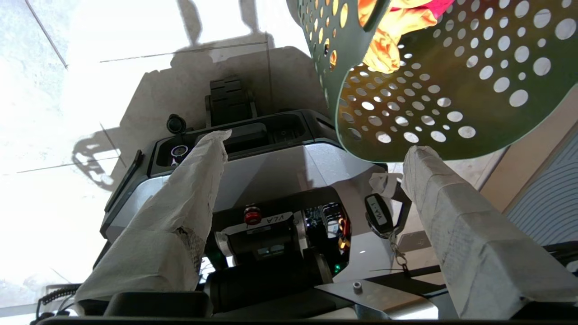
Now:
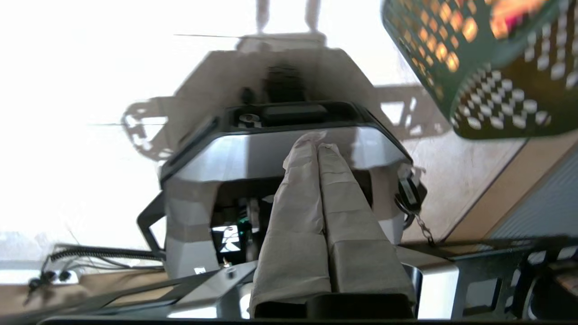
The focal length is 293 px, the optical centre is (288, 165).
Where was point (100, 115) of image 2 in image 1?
[49, 158]
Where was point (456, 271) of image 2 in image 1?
[434, 309]
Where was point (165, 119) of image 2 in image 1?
[118, 151]
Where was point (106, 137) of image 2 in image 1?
[62, 179]
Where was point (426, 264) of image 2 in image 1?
[396, 306]
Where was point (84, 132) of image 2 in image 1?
[38, 178]
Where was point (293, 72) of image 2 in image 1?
[236, 85]
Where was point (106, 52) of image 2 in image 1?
[31, 93]
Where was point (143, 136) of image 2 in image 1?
[101, 171]
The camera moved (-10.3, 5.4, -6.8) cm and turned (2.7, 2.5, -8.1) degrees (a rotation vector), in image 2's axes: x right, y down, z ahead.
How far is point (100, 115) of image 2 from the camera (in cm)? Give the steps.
In image 1: (49, 158)
Lens distortion: small
Without the rotation = (49, 158) rotated by (-2.7, -2.5, 8.1) degrees = (30, 136)
Disparity in x = 30 - 100 = -70 px
Pixels from centre = 30 - 288 = -258 px
Depth = (focal length * move right - pixels from centre * move ahead) / disparity = (293 * (-10.3) - (-258) * (-6.8)) / (-70) = (-3017.9 - 1754.4) / (-70) = -4772.3 / (-70) = 68.2 cm
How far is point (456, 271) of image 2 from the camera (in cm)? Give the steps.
In image 1: (434, 309)
Lens distortion: small
Without the rotation = (434, 309) rotated by (-2.7, -2.5, 8.1) degrees = (399, 342)
Disparity in y = 342 - 271 = 71 px
Pixels from centre = 342 - 165 = 177 px
Depth = (focal length * move down - pixels from centre * move ahead) / disparity = (293 * 5.4 - 177 * (-6.8)) / 71 = (1582.2 - (-1203.6)) / 71 = 2785.8 / 71 = 39.2 cm
